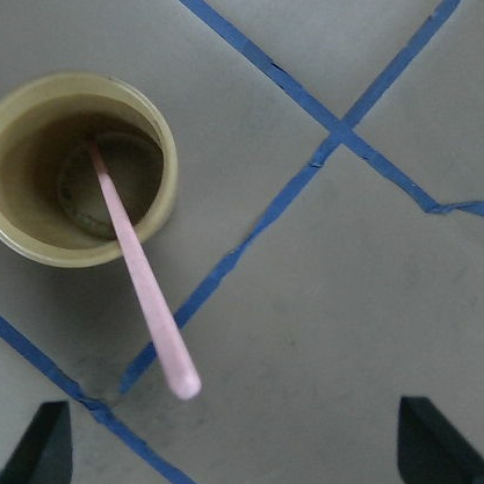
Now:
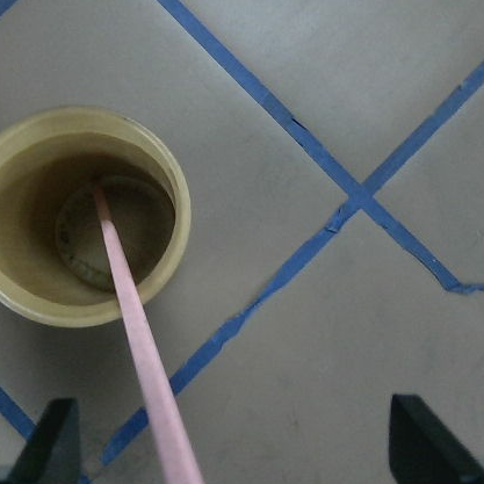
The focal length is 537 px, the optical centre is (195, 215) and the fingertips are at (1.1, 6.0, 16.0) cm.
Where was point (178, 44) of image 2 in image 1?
[156, 1]
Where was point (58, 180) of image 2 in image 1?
[55, 141]
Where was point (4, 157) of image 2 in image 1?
[4, 123]
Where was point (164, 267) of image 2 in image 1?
[157, 208]
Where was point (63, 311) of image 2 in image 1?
[71, 254]
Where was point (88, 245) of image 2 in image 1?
[89, 199]
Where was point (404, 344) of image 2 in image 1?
[388, 264]
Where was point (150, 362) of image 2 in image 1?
[148, 285]
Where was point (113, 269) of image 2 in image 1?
[111, 215]
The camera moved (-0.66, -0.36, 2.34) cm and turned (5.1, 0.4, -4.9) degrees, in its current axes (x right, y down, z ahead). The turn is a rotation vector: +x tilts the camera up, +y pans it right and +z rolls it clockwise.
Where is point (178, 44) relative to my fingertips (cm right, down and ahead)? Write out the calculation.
In image 1: (156, 1)
Lens distortion: small
With the camera's turn undone = (156, 1) rotated by (-5.1, -0.4, 4.9) degrees = (169, 52)
Shift in x = 169 − 178 = -9 px, too small to triangulate
Depth by eye ≈ 33.4 cm
Right of the camera = (x − centre x) × depth / focal length = (178 − 195) × 33.4 / 537 = -1.1 cm
Down from the camera = (y − centre y) × depth / focal length = (44 − 215) × 33.4 / 537 = -10.6 cm
Offset = (right, down, depth) − fingertips = (-1.1, -10.6, 33.4) − (1.1, 6.0, 16.0) = (-2.2, -16.6, 17.4) cm
If I closed now, would that point be between the fingertips? no
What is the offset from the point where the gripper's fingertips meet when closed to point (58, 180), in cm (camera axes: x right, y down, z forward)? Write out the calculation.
In image 1: (55, 141)
Lens distortion: small
With the camera's turn undone = (55, 141) rotated by (-5.1, -0.4, 4.9) degrees = (57, 177)
Shift in y = 177 − 180 = -3 px, too small to triangulate
Depth by eye ≈ 27.6 cm
Right of the camera = (x − centre x) × depth / focal length = (58 − 195) × 27.6 / 537 = -7.0 cm
Down from the camera = (y − centre y) × depth / focal length = (180 − 215) × 27.6 / 537 = -1.8 cm
Offset = (right, down, depth) − fingertips = (-7.0, -1.8, 27.6) − (1.1, 6.0, 16.0) = (-8.1, -7.8, 11.6) cm
If I closed now, would that point be between the fingertips? no
